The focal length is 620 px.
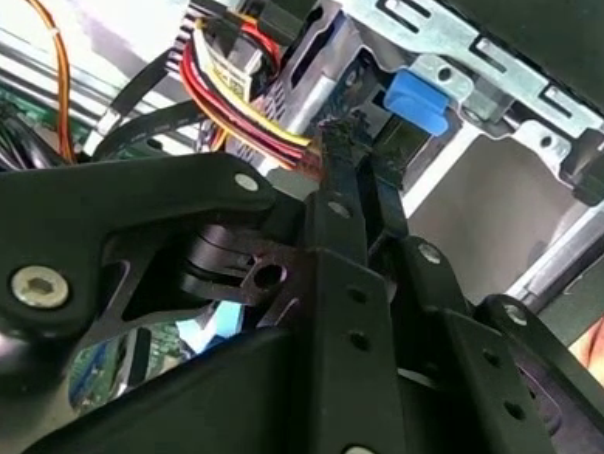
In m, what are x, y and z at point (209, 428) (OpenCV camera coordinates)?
(-0.010, 0.022, 0.069)

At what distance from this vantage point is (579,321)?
0.180m

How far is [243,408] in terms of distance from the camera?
7.4 centimetres

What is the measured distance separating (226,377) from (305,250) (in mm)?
33

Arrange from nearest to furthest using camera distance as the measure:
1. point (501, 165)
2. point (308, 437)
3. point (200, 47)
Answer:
point (308, 437) < point (200, 47) < point (501, 165)

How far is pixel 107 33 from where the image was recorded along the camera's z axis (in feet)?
0.961

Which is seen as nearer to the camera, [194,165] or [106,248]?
[106,248]

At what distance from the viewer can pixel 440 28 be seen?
0.133m

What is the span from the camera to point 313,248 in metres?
0.105

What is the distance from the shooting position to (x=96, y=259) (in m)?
0.078

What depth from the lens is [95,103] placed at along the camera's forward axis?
309 mm

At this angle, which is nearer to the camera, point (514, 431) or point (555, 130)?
point (514, 431)

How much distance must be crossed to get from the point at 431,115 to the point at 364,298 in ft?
0.242

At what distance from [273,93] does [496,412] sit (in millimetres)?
152

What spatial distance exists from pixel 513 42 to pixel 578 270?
73 millimetres

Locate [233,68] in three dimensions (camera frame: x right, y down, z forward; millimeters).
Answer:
(-18, -42, 163)

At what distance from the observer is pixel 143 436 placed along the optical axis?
0.211 feet

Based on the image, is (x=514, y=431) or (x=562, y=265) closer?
(x=514, y=431)

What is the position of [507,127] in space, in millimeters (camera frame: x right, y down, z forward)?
(54, -26, 163)

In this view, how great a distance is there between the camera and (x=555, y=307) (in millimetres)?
177

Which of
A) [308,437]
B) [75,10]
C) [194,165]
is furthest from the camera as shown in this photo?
[75,10]

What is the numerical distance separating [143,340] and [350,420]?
290 millimetres

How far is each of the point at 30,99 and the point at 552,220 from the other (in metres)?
0.247
